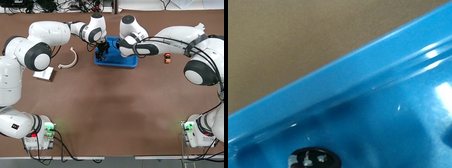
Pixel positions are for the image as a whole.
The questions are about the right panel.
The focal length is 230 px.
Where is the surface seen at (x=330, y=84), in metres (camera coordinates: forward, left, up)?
(0.102, 0.004, 0.000)

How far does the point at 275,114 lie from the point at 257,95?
0.041 metres

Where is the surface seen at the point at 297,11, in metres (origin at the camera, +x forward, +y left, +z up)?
(0.130, 0.023, 0.039)

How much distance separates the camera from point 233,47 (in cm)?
14.0

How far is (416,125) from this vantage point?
0.423 feet

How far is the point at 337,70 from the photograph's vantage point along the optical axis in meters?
0.100

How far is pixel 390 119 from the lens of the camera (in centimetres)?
13.0

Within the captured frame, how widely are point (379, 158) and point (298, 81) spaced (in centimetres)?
7.0

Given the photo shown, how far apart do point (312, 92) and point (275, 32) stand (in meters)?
0.051

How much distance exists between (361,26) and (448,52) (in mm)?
46

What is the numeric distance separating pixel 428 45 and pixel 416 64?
3.0 centimetres

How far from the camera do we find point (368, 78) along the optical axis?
0.099m

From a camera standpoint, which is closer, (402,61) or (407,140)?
(402,61)

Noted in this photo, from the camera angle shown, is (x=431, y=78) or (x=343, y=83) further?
(x=431, y=78)

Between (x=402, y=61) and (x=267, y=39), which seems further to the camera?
(x=267, y=39)

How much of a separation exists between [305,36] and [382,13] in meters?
0.043

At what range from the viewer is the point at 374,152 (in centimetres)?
13.6

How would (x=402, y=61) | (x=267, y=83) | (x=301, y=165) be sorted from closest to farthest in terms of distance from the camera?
(x=402, y=61) → (x=301, y=165) → (x=267, y=83)

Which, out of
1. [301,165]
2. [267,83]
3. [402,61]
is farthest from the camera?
[267,83]

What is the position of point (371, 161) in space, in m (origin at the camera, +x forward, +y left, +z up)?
(0.137, -0.019, -0.047)

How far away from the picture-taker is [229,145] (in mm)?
120

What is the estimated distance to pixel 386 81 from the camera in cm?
12.6

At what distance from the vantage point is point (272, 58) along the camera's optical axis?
137 mm
